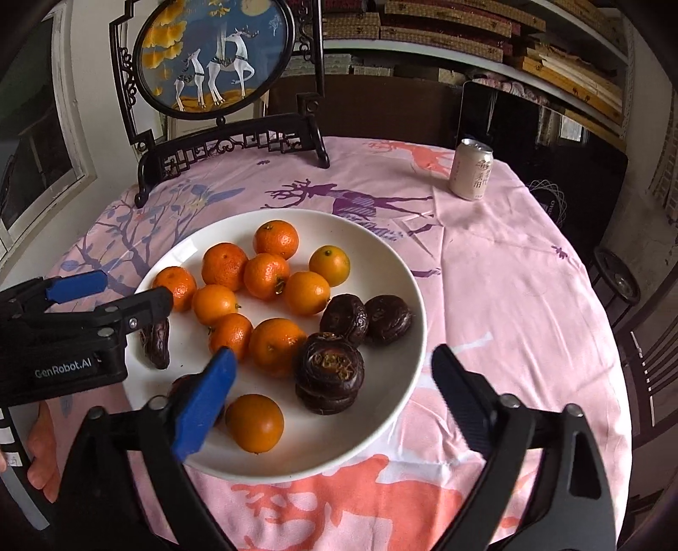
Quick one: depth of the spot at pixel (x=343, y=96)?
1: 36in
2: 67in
1
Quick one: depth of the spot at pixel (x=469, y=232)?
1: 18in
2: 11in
2
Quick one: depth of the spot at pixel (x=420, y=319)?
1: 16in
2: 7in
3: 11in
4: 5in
2
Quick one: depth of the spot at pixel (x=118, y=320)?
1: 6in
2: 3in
2
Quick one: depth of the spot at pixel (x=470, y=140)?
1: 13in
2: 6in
1
